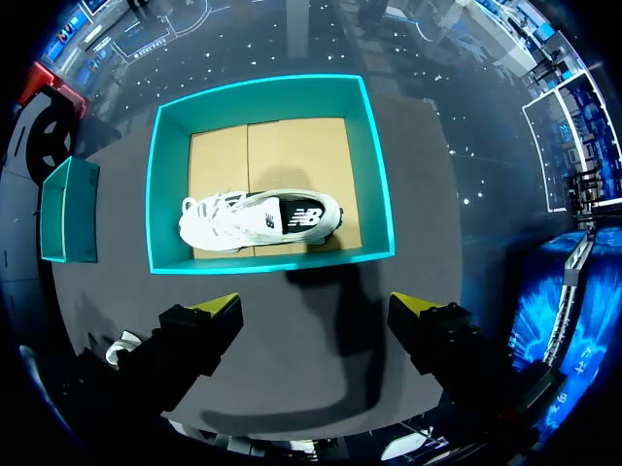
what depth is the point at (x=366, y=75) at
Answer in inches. 17.1 inches
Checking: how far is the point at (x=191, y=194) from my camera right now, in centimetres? 38.3 centimetres
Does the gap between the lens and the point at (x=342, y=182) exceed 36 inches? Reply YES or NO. NO
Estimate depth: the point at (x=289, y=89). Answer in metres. 0.302 metres
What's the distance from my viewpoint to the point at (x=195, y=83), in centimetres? 40.0 centimetres
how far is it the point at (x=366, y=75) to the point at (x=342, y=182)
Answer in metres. 0.326 metres
